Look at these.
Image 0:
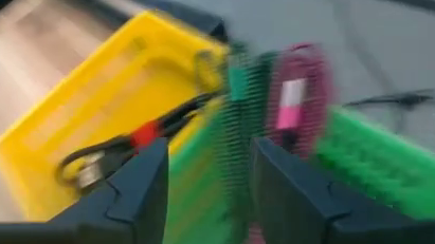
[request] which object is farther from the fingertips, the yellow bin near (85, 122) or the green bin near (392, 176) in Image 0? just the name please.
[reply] the yellow bin
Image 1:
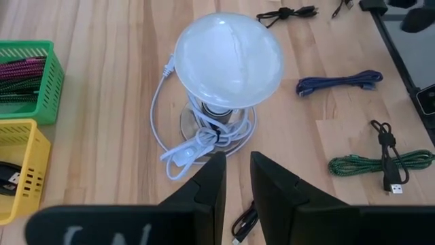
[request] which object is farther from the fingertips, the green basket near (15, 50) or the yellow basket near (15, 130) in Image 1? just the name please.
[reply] the green basket
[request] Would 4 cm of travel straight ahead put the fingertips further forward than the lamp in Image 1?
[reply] no
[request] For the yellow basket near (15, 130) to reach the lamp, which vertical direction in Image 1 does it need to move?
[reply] up
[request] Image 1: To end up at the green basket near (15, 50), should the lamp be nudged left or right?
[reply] left
